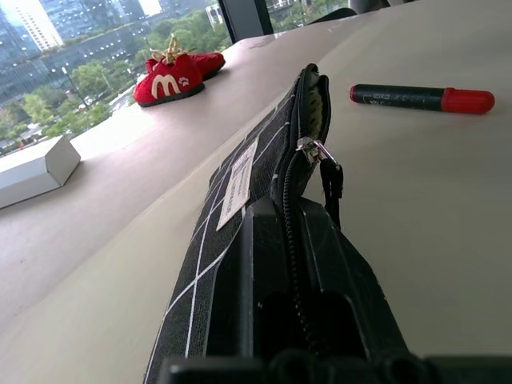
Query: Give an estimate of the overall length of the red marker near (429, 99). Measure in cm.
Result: 11.6 cm
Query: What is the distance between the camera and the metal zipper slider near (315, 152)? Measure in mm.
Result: 100 mm
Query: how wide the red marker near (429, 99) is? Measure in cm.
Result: 1.7 cm
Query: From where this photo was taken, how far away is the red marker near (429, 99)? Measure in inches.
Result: 9.8 in
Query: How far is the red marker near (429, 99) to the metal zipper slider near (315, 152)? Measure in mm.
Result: 204 mm
